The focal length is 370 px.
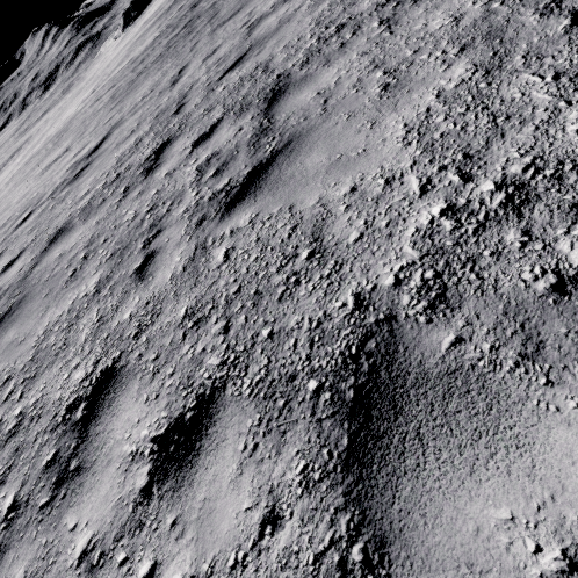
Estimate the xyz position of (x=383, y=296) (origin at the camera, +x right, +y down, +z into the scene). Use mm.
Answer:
(524, 34, 2116)

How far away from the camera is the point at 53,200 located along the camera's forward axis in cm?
723

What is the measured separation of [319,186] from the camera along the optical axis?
2992 millimetres

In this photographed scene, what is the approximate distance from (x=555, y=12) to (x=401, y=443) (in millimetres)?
3380

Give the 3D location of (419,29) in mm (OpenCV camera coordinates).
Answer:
(1341, -2682, 3668)

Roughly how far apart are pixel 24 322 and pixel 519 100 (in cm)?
534

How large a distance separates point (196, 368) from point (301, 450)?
973 millimetres

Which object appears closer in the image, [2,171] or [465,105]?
[465,105]

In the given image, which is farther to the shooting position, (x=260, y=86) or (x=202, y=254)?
(x=260, y=86)

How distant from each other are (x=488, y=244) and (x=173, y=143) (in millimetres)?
4937

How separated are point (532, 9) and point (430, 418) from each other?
11.1 ft

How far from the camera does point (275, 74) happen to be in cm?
499

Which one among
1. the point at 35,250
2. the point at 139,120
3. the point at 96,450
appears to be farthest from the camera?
the point at 139,120

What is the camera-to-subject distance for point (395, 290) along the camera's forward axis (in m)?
2.10

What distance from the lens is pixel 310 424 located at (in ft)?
6.29

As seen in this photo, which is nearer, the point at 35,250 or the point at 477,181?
the point at 477,181

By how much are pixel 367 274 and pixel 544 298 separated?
0.87 meters

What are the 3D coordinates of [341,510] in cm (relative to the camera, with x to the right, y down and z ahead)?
(21, 91, 164)

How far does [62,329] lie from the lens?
3.80m

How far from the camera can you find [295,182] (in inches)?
126

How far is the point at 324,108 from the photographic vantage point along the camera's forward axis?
3.71 m

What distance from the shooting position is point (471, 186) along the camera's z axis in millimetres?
2238

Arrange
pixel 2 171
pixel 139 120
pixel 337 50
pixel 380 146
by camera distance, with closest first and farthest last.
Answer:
pixel 380 146 < pixel 337 50 < pixel 139 120 < pixel 2 171
